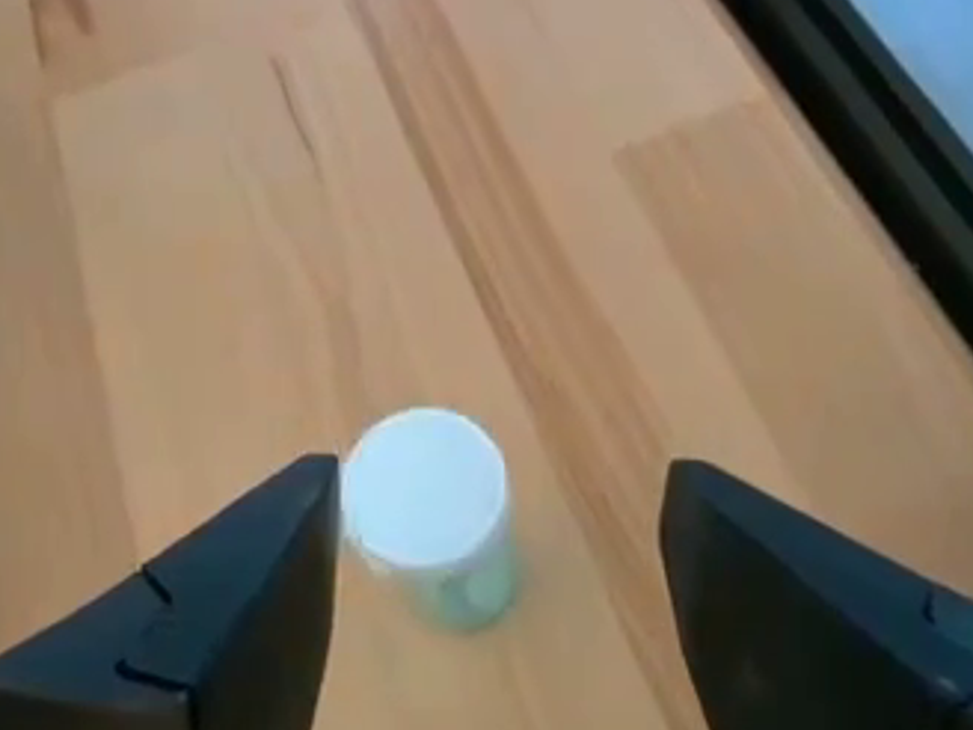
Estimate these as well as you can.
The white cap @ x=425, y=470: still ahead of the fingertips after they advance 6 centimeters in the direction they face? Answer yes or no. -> No.
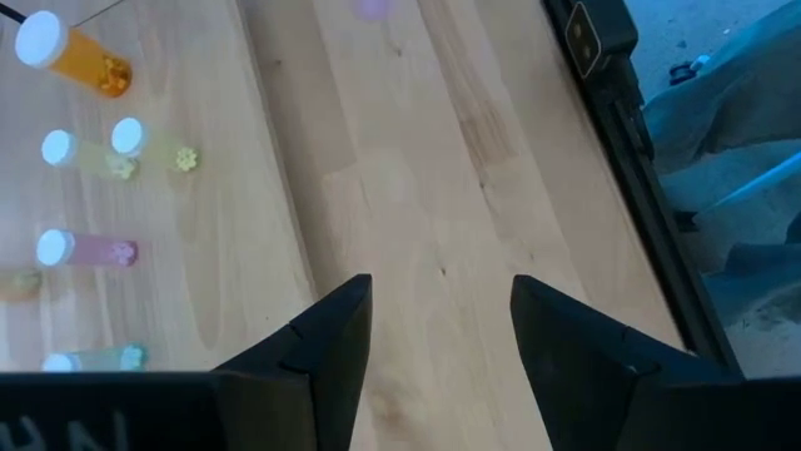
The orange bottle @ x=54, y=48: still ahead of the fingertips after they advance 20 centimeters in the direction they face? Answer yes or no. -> Yes.
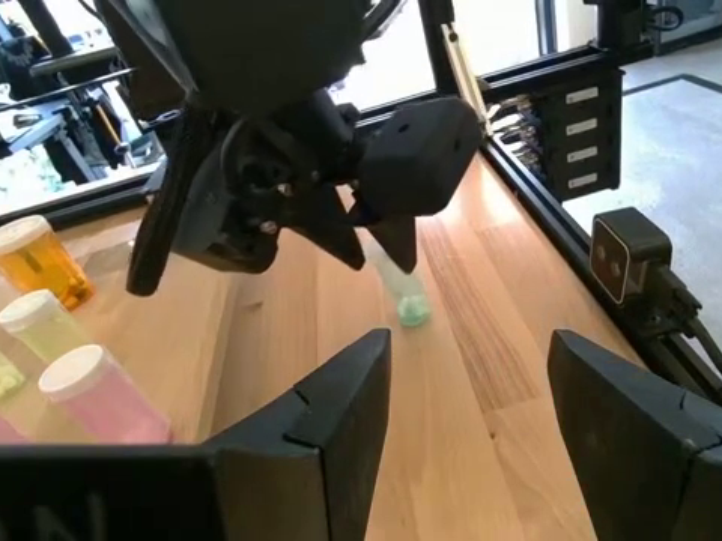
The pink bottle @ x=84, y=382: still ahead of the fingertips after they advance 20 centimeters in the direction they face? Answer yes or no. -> No.
